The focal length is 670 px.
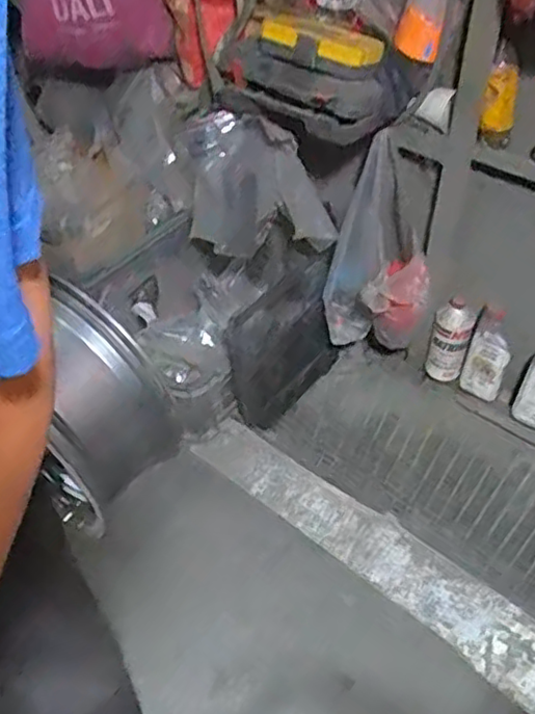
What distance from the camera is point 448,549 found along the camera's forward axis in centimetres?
128.3

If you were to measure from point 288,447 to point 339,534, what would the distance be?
235 mm

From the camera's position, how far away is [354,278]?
1.344 m

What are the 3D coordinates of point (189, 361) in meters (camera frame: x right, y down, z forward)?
(-0.163, 0.010, 1.410)

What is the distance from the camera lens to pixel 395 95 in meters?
1.168

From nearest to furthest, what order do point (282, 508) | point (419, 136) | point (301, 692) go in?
1. point (301, 692)
2. point (419, 136)
3. point (282, 508)

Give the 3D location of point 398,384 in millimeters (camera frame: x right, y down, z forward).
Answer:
(311, 66, 1589)

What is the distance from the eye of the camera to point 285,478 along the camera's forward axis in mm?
1370

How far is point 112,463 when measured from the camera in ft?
3.634

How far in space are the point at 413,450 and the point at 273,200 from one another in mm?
585

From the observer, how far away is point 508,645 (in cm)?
113.9

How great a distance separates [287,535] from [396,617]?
10.13 inches

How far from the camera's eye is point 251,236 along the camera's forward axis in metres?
1.379

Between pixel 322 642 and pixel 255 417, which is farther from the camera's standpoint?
pixel 255 417

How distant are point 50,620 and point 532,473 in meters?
1.147

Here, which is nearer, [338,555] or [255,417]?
[338,555]

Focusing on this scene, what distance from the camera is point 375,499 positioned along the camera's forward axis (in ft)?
4.514

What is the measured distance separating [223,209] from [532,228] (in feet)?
1.933

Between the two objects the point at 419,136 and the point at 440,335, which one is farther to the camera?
the point at 440,335

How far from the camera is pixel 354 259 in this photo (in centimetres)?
134.3

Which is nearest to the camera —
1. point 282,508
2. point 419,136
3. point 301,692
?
point 301,692

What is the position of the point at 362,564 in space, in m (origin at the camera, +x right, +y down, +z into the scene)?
(0.180, 0.396, 1.246)

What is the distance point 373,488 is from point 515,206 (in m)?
0.616
